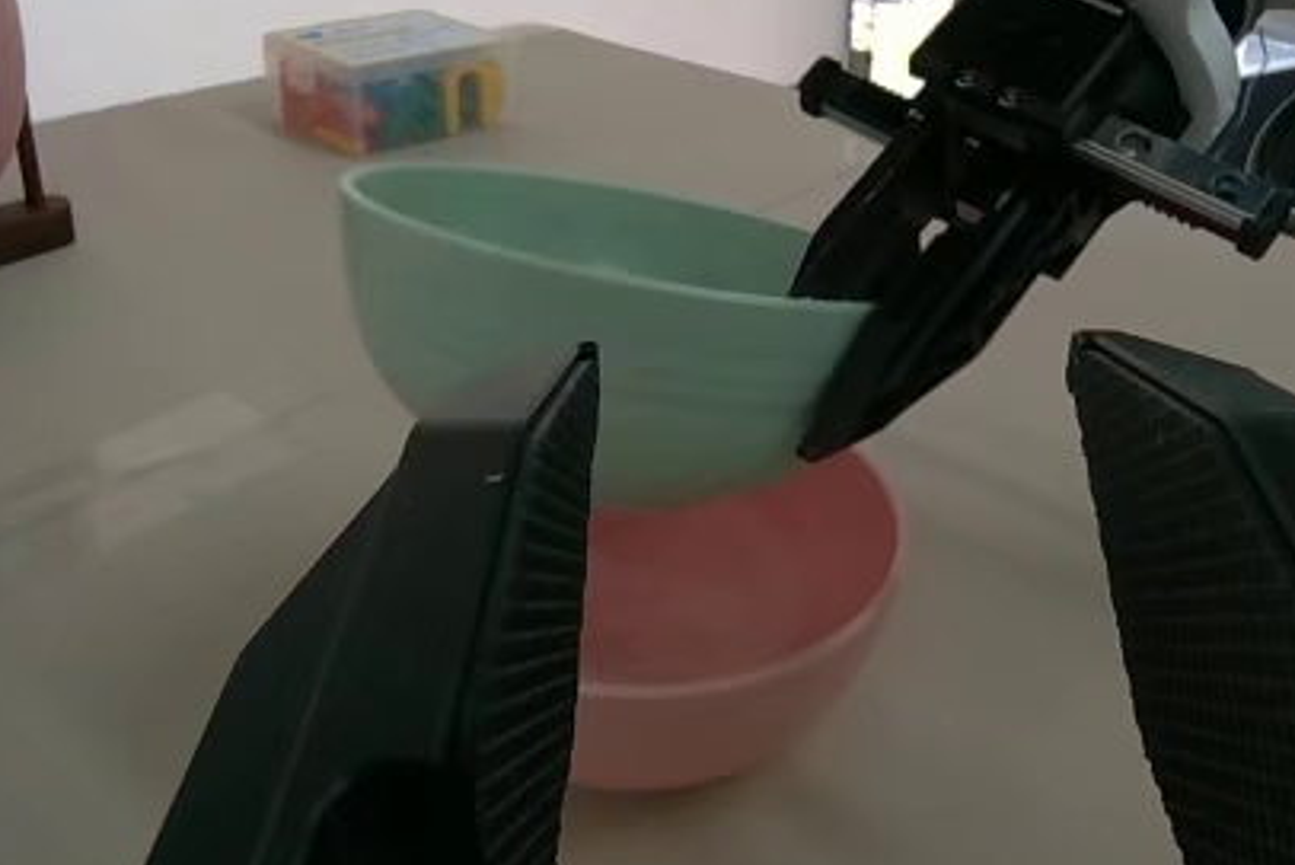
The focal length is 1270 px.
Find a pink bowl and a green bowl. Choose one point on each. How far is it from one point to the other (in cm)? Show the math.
Pink bowl: at (690, 687), depth ≈ 25.3 cm
Green bowl: at (735, 406), depth ≈ 25.3 cm
Gap across the image ≈ 5.7 cm
Depth gap = 25.3 - 25.3 = 0.0 cm
Straight-line distance = √(gap across the image² + depth gap²) = √(5.7² + 0.0²) = 5.7 cm
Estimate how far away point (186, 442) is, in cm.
44.4
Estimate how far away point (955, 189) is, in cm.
27.0
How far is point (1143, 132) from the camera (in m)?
0.257
